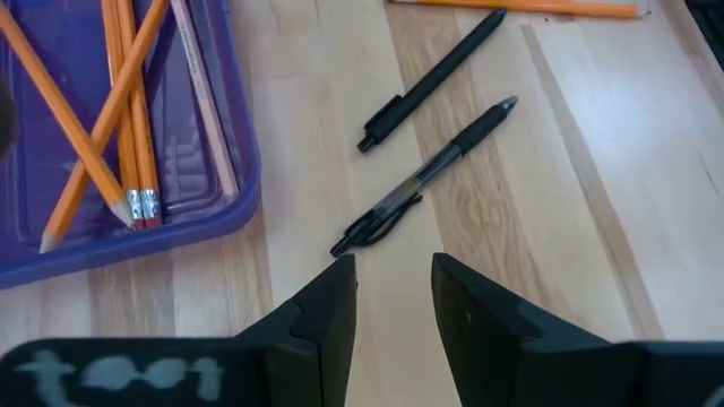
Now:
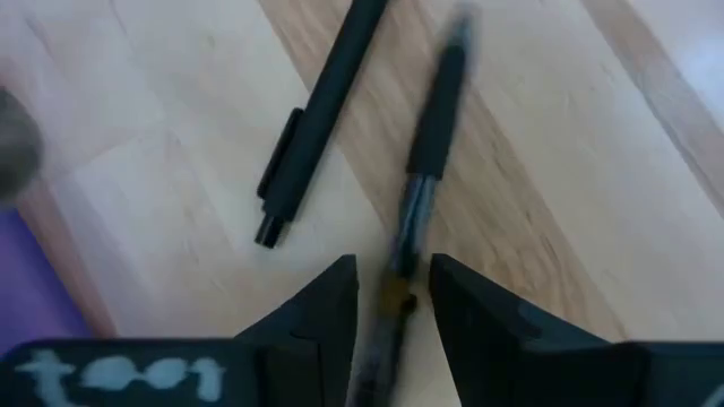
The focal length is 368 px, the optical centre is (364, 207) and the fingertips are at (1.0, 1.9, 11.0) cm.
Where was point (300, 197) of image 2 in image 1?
[386, 135]
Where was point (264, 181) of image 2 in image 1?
[369, 122]
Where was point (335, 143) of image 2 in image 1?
[411, 120]
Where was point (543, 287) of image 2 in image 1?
[498, 226]
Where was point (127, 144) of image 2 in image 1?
[301, 78]
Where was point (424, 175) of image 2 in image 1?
[454, 149]
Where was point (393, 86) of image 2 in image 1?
[449, 108]
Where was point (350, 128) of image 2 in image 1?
[420, 116]
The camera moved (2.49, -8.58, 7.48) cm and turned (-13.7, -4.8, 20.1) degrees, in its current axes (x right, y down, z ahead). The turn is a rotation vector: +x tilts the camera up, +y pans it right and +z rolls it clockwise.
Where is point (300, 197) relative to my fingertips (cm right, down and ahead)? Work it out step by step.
Same point in image 1: (386, 135)
Lens distortion: small
Corrected for the turn = (386, 135) rotated by (13.7, 4.8, -20.1) degrees = (375, 29)
Shift in y = 29 - 197 = -168 px
Pixels from centre = 29 - 207 = -178 px
Depth = (focal length * move down - pixels from centre * move ahead) / shift = (368 * (-8.58) - (-178) * 7.48) / (-168) = (-3157.44 - (-1331.44)) / (-168) = -1826 / (-168) = 10.9 cm
Right of the camera = (x - centre x) * depth / focal length = (300 - 364) * 10.9 / 368 = -1.9 cm
Down from the camera = (y - centre y) * depth / focal length = (197 - 207) * 10.9 / 368 = -0.3 cm
Offset = (right, down, depth) - fingertips = (-1.9, -0.3, 10.9) - (1.0, 1.9, 11.0) = (-2.9, -2.2, -0.1) cm
If I closed now, would that point be between the fingertips? no
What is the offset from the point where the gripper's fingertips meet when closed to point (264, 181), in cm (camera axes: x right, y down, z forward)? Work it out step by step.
Same point in image 1: (369, 122)
Lens distortion: small
Corrected for the turn = (369, 122) rotated by (13.7, 4.8, -20.1) degrees = (353, 22)
Shift in y = 22 - 181 = -159 px
Pixels from centre = 22 - 207 = -185 px
Depth = (focal length * move down - pixels from centre * move ahead) / shift = (368 * (-8.58) - (-185) * 7.48) / (-159) = (-3157.44 - (-1383.8)) / (-159) = -1773.64 / (-159) = 11.2 cm
Right of the camera = (x - centre x) * depth / focal length = (264 - 364) * 11.2 / 368 = -3.0 cm
Down from the camera = (y - centre y) * depth / focal length = (181 - 207) * 11.2 / 368 = -0.8 cm
Offset = (right, down, depth) - fingertips = (-3.0, -0.8, 11.2) - (1.0, 1.9, 11.0) = (-4.0, -2.7, 0.2) cm
If I closed now, would that point be between the fingertips? no
